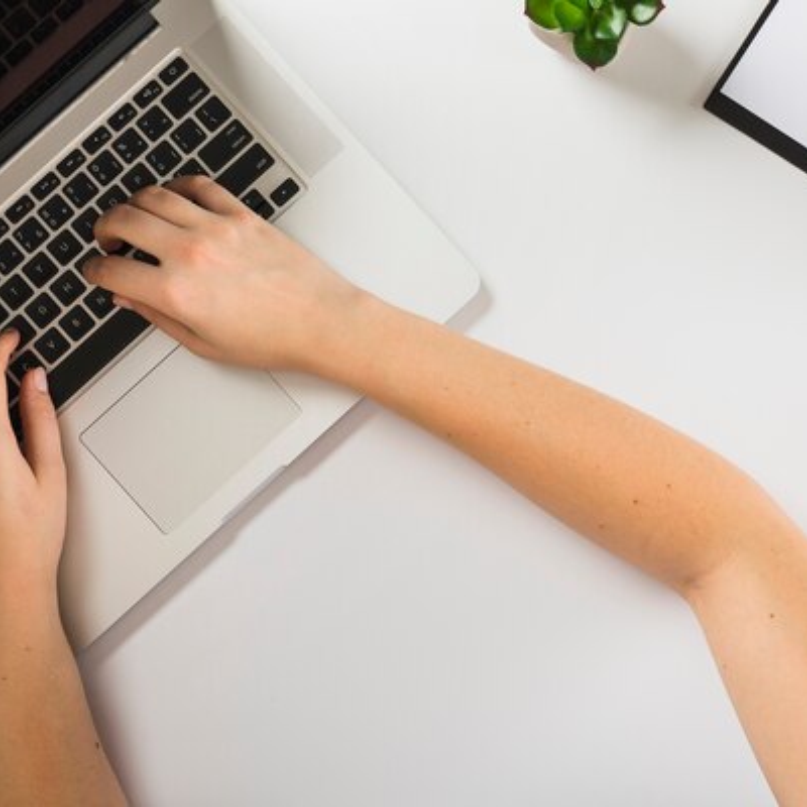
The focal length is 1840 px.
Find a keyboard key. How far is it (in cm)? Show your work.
Location: (95, 354)
Opposite edges: (51, 396), (138, 315)
Apparent size = sqrt((138 - 51)^2 + (396 - 315)^2) = 119 px
True size: about 6.9 cm
Distance from the camera = focal length * true size / apparent size = 1840 * 6.9 / 119 = 106.7 cm
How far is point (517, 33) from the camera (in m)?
1.116
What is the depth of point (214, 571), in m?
1.099
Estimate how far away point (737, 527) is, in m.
1.039
